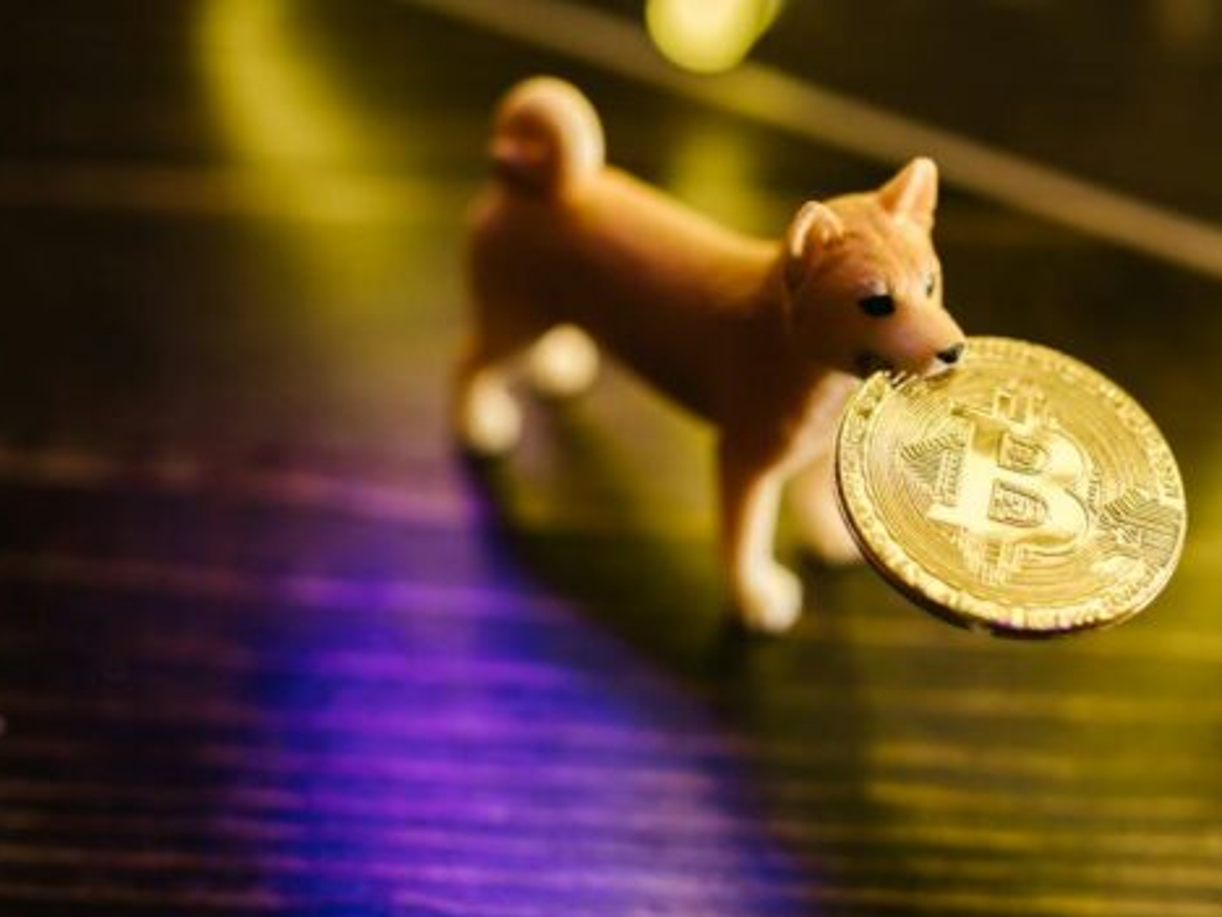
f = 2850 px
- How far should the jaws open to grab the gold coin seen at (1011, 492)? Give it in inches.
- 1.5 in
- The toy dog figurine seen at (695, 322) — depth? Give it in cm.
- 33.0 cm
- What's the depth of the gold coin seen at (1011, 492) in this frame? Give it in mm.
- 300 mm
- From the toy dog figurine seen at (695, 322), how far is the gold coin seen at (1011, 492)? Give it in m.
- 0.049 m
